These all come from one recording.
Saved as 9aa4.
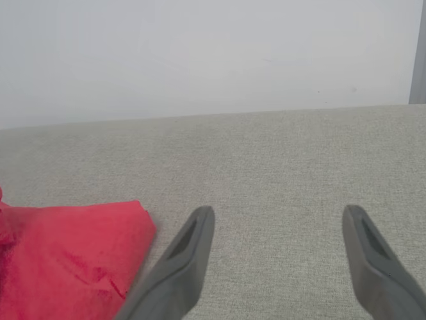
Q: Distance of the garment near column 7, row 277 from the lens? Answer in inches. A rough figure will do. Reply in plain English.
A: That's 9 inches.
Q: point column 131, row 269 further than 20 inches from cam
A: no
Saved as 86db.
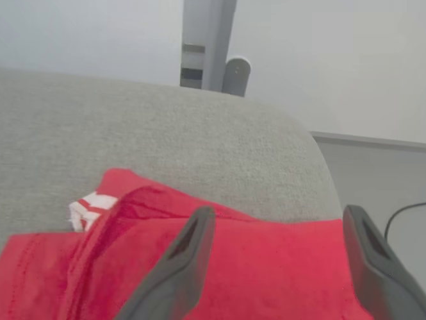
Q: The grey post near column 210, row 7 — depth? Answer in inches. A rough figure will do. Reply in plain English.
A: Around 17 inches.
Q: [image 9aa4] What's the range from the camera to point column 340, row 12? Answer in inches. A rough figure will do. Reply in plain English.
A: The depth is 20 inches.
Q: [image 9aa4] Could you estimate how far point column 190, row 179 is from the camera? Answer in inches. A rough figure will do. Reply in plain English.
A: 14 inches from the camera.
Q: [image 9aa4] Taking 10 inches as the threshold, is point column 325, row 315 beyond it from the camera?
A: no
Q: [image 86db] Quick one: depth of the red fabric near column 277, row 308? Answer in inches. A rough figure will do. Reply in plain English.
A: Around 8 inches.
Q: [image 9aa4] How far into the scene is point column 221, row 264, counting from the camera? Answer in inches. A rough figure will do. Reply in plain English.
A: Maybe 10 inches.
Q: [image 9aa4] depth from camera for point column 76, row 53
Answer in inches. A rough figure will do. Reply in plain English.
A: I'd say 26 inches.
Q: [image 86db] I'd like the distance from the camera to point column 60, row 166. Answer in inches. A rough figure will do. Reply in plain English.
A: Point column 60, row 166 sits about 11 inches away.
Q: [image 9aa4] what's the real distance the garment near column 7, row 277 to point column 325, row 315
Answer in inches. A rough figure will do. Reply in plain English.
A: 8 inches
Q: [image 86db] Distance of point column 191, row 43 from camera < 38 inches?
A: yes
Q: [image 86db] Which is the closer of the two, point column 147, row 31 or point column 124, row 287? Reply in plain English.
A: Point column 124, row 287 is closer.
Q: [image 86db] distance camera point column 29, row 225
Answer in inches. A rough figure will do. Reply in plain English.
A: Point column 29, row 225 sits about 10 inches away.
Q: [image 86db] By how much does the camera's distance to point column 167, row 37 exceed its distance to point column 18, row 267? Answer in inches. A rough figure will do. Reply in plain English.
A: Around 11 inches deeper.
